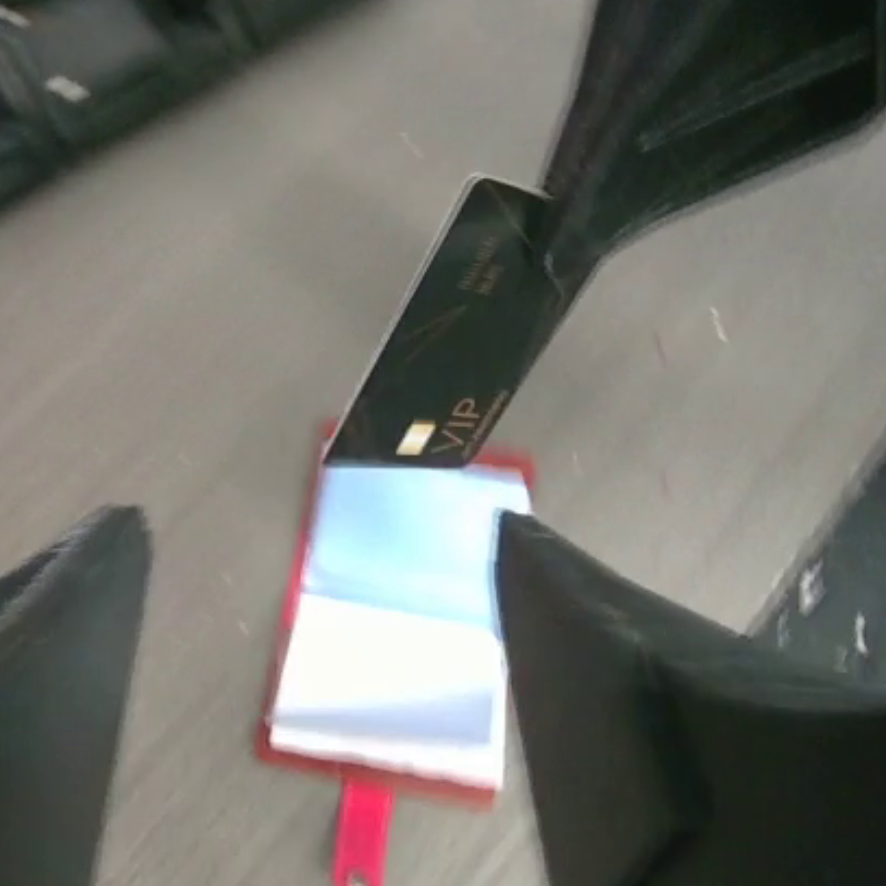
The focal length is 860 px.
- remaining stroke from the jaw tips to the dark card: 77 mm
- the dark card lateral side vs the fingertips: right
